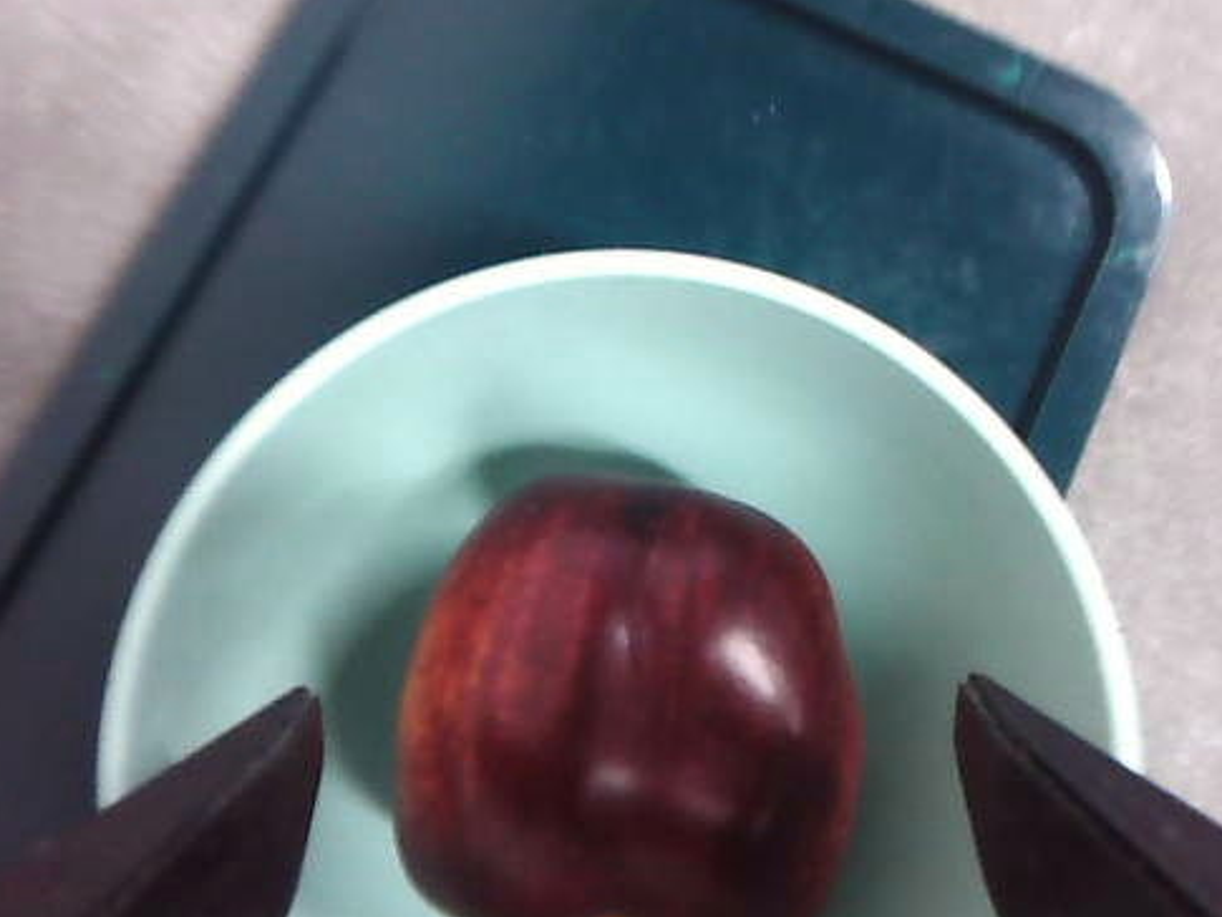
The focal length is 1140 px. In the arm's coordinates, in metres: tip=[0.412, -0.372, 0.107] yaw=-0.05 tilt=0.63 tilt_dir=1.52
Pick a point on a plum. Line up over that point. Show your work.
Plum: pixel (631, 719)
Going straight down, the gripper lands at: (653, 720)
Error right in the image ≈ -0.002 m
Error up in the image ≈ 0.001 m
Image right, in the arm's axes = (cos(yaw), sin(yaw)) = (cos(-0.05), sin(-0.05)) = (0.999, -0.050)
Image up, in the arm's axes = (-sin(yaw), cos(yaw)) = (0.050, 0.999)
Move = error right × image right + error up × image up = -0.002 × (0.999, -0.050) + 0.001 × (0.050, 0.999) = (-0.002, 0.001) m
Goal = tip + move = (0.412, -0.372) + (-0.002, 0.001) = (0.410, -0.371) m
Distance to move = √((-0.002)² + 0.001²) = 0.002 m
Already lined up (within 0.02 m)? 0.002 < 0.02, so yes
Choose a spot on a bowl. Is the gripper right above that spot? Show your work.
Bowl: pixel (250, 563)
Going straight down, the gripper lands at: (653, 720)
Error right in the image ≈ -0.055 m
Error up in the image ≈ 0.022 m
Image right, in the arm's axes = (cos(yaw), sin(yaw)) = (cos(-0.05), sin(-0.05)) = (0.999, -0.050)
Image up, in the arm's axes = (-sin(yaw), cos(yaw)) = (0.050, 0.999)
Move = error right × image right + error up × image up = -0.055 × (0.999, -0.050) + 0.022 × (0.050, 0.999) = (-0.054, 0.025) m
Goal = tip + move = (0.412, -0.372) + (-0.054, 0.025) = (0.358, -0.347) m
Distance to move = √((-0.054)² + 0.025²) = 0.060 m
Lined up (within 0.02 m)? 0.060 ≥ 0.02, so no
